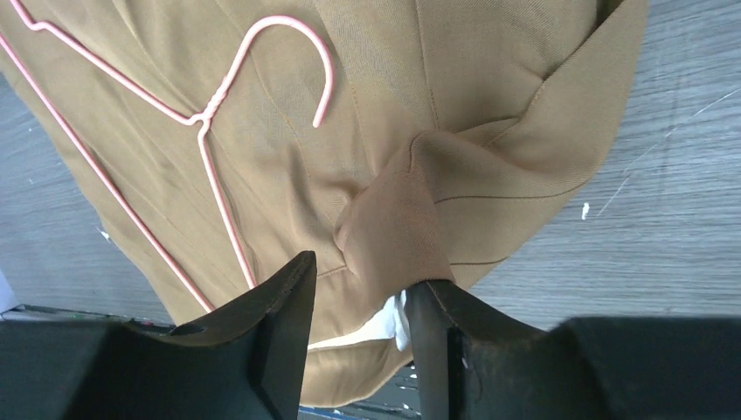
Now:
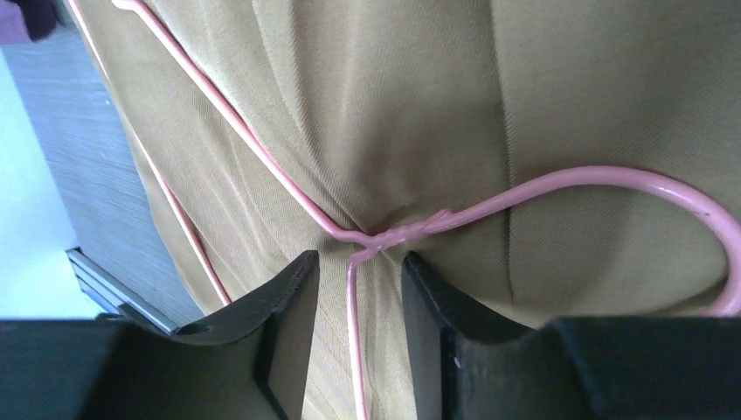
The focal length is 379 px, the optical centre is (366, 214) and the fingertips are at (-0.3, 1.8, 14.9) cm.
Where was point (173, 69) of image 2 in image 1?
[76, 57]
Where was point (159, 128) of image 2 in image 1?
[71, 100]
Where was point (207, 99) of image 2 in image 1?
[99, 70]
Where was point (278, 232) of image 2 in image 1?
[161, 143]
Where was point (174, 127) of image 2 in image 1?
[82, 96]
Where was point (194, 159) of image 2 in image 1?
[100, 115]
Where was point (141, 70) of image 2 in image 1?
[54, 65]
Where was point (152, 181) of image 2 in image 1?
[74, 159]
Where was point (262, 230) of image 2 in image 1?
[152, 147]
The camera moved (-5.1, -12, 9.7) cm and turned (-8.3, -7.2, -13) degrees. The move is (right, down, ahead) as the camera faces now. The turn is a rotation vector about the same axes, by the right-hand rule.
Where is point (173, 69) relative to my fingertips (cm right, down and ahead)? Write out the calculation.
Same point in image 1: (76, 57)
Lens distortion: small
Without the rotation = (76, 57) rotated by (8.3, 7.2, 13) degrees = (172, -54)
Disparity in y = -54 − 69 = -123 px
Pixels from centre = -54 − 214 = -268 px
Depth = (focal length × move down − pixels from centre × move ahead) / disparity = (379 × (-12) − (-268) × 9.7) / (-123) = (-4548 − (-2599.6)) / (-123) = -1948.4 / (-123) = 15.8 cm
Right of the camera = (x − centre x) × depth / focal length = (173 − 366) × 15.8 / 379 = -8.0 cm
Down from the camera = (y − centre y) × depth / focal length = (69 − 214) × 15.8 / 379 = -6.0 cm
Offset = (right, down, depth) − fingertips = (-8.0, -6.0, 15.8) − (-0.3, 1.8, 14.9) = (-7.7, -7.8, 0.9) cm
Between the fingers? no
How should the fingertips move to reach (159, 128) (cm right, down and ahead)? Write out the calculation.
Same point in image 1: (71, 100)
Lens distortion: small
Without the rotation = (71, 100) rotated by (8.3, 7.2, 13) degrees = (162, -9)
Disparity in y = -9 − 128 = -137 px
Pixels from centre = -9 − 214 = -223 px
Depth = (focal length × move down − pixels from centre × move ahead) / disparity = (379 × (-12) − (-223) × 9.7) / (-137) = (-4548 − (-2163.1)) / (-137) = -2384.9 / (-137) = 17.4 cm
Right of the camera = (x − centre x) × depth / focal length = (159 − 366) × 17.4 / 379 = -9.5 cm
Down from the camera = (y − centre y) × depth / focal length = (128 − 214) × 17.4 / 379 = -3.9 cm
Offset = (right, down, depth) − fingertips = (-9.5, -3.9, 17.4) − (-0.3, 1.8, 14.9) = (-9.2, -5.7, 2.5) cm
Between the fingers? no
